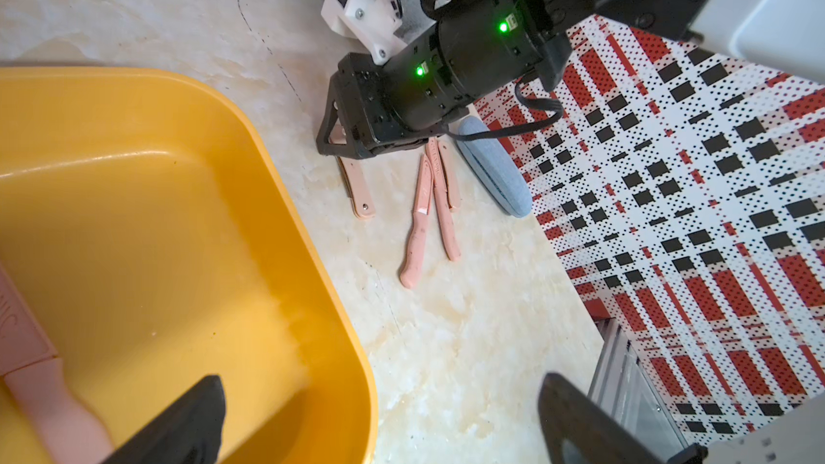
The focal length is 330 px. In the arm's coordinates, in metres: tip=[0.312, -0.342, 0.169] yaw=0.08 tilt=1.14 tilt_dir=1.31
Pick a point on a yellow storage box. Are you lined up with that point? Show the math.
Yellow storage box: at (111, 84)
Going straight down, the gripper lands at: (232, 409)
Gap right in the image ≈ -0.111 m
Gap up in the image ≈ 0.139 m
Image right, in the arm's axes = (cos(yaw), sin(yaw)) = (cos(0.08), sin(0.08)) = (0.997, 0.080)
Image up, in the arm's axes = (-sin(yaw), cos(yaw)) = (-0.080, 0.997)
Move = gap right × image right + gap up × image up = -0.111 × (0.997, 0.080) + 0.139 × (-0.080, 0.997) = (-0.122, 0.130) m
New position = tip + move = (0.312, -0.342) + (-0.122, 0.130) = (0.190, -0.212) m
Length of the move = √((-0.122)² + 0.130²) = 0.178 m
Lined up (within 0.02 m)? 0.178 ≥ 0.02, so no
